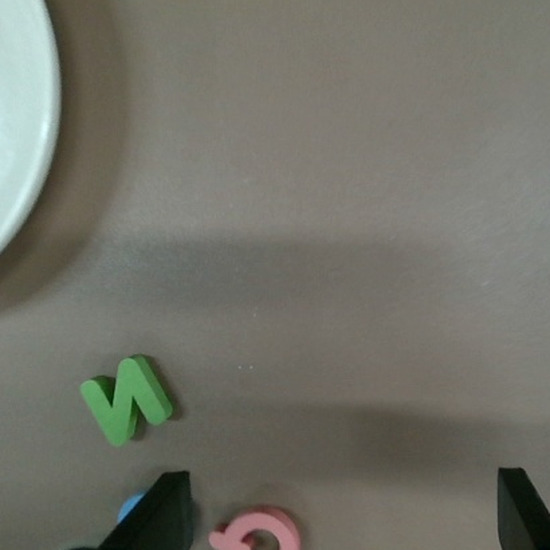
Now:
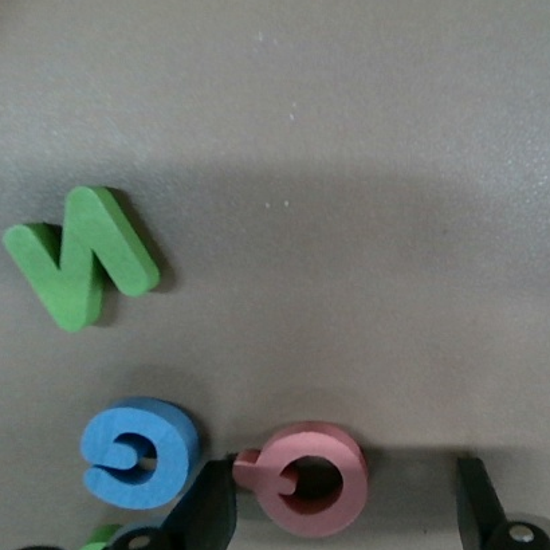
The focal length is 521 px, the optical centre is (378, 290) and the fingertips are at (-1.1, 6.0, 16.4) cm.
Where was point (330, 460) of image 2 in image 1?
[273, 533]
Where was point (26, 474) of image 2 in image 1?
[80, 536]
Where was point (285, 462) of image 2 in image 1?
[243, 532]
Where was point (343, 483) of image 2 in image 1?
[281, 549]
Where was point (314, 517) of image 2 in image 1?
out of view
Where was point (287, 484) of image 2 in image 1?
[245, 548]
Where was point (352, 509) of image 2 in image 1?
out of view
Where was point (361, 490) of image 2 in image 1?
out of view
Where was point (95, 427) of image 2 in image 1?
[127, 506]
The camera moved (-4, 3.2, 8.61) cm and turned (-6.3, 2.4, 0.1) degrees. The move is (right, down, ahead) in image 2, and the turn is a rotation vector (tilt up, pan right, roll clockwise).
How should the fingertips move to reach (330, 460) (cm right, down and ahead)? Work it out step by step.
In image 1: (273, 533)
Lens distortion: small
Without the rotation = (273, 533) rotated by (6.3, -2.4, -0.1) degrees = (256, 468)
Parallax in x = 256 - 330 = -74 px
Pixels from centre = 256 - 378 = -122 px
Depth = (focal length × move right - pixels from centre × move ahead) / parallax = (521 × (-4) - (-122) × 8.61) / (-74) = (-2084 - (-1050.42)) / (-74) = -1033.58 / (-74) = 14.0 cm
Right of the camera = (x - centre x) × depth / focal length = (330 - 378) × 14.0 / 521 = -1.3 cm
Down from the camera = (y - centre y) × depth / focal length = (460 - 290) × 14.0 / 521 = 4.6 cm
From the fingertips = (right, down, depth) - fingertips = (-1.3, 4.6, 14.0) - (-1.1, 6.0, 16.4) = (-0.2, -1.4, -2.4) cm
Would closing now pinch that exact spot? maybe
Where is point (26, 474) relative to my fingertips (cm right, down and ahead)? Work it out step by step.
In image 1: (80, 536)
Lens distortion: small
Without the rotation = (80, 536) rotated by (6.3, -2.4, -0.1) degrees = (65, 475)
Parallax in x = 65 - 26 = 39 px
Pixels from centre = 65 - 378 = -313 px
Depth = (focal length × move right - pixels from centre × move ahead) / parallax = (521 × (-4) - (-313) × 8.61) / 39 = (-2084 - (-2694.93)) / 39 = 610.93 / 39 = 15.7 cm
Right of the camera ≈ -10.8 cm
Down from the camera ≈ 5.6 cm
From the fingertips = (right, down, depth) - fingertips = (-10.8, 5.6, 15.7) - (-1.1, 6.0, 16.4) = (-9.7, -0.4, -0.7) cm
Would closing now pinch that exact spot? no
